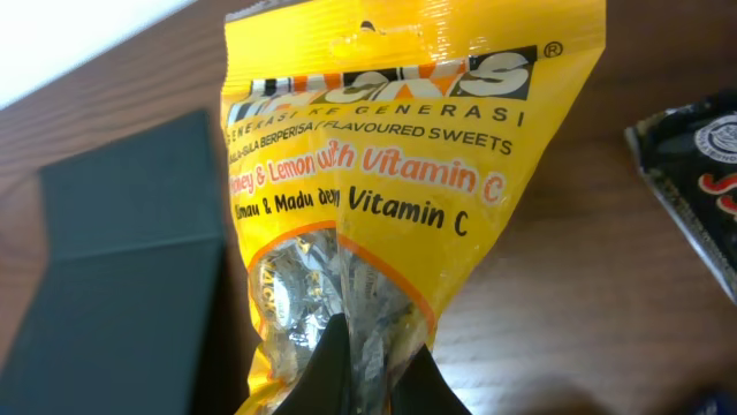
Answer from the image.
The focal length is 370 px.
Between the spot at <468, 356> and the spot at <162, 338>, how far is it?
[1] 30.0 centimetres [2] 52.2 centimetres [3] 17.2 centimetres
3
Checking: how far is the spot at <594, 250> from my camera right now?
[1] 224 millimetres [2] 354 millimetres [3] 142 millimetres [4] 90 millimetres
3
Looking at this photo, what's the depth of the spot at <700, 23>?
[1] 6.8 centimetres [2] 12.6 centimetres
2
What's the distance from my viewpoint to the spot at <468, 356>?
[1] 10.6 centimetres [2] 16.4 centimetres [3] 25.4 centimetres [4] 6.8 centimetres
2
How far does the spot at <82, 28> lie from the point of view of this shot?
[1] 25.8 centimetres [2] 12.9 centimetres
1
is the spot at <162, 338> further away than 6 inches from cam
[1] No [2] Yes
2
